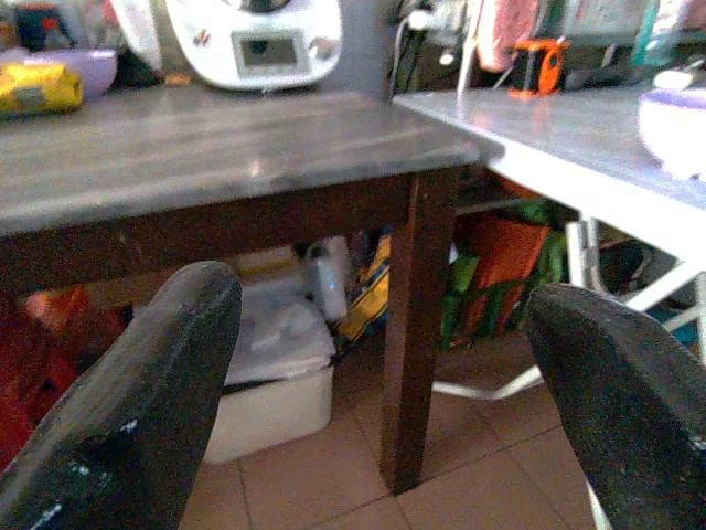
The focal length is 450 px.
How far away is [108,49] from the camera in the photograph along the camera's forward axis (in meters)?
0.845

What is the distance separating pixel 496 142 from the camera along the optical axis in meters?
0.551

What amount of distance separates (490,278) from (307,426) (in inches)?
21.74

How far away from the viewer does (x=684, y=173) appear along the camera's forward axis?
0.412 m

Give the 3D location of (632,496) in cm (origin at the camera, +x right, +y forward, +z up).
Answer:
(4.3, 6.9, -3.6)

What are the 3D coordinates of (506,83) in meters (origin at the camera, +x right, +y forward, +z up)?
(0.291, 0.867, 0.348)

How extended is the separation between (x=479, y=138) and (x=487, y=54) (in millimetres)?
303

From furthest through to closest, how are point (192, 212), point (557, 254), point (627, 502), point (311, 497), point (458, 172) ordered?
point (557, 254) > point (311, 497) > point (458, 172) > point (192, 212) > point (627, 502)

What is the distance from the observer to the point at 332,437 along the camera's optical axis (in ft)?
3.292

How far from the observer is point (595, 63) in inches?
36.05

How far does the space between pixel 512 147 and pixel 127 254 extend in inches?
17.20

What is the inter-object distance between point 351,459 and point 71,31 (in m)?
1.001

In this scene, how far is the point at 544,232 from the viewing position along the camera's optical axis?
1.034 meters

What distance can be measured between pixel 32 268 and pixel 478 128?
0.519 m

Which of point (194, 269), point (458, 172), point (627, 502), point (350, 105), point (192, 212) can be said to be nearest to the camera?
point (627, 502)

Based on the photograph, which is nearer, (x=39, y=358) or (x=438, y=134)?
(x=438, y=134)

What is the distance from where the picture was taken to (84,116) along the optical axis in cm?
64.0

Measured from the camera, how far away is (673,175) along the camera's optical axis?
1.370 ft

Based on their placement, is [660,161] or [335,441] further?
[335,441]

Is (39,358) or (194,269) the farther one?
(39,358)

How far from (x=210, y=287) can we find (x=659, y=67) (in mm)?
1133

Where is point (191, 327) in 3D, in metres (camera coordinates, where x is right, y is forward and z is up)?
(-0.027, 0.073, -0.010)

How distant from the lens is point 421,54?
969mm
